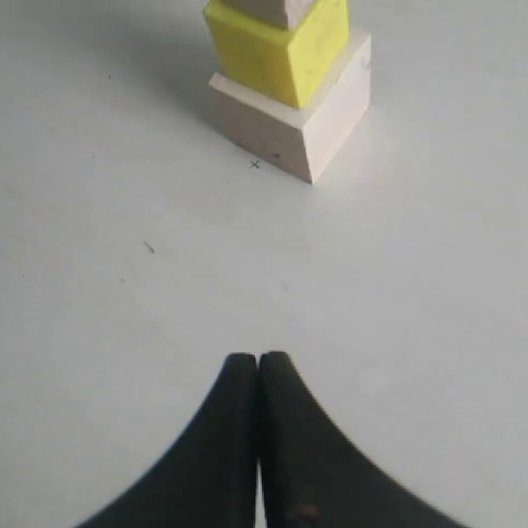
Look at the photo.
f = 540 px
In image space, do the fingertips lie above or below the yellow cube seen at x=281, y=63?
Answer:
below
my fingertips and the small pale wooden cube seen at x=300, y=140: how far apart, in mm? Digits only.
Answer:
269
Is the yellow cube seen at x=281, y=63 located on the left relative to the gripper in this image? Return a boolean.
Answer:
false
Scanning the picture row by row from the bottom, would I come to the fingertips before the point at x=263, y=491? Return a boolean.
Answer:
false
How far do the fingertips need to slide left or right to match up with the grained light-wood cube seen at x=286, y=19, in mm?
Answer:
20 right
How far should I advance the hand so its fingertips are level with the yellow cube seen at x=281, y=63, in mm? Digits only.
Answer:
234
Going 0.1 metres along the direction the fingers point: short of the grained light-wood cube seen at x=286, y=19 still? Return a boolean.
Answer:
true
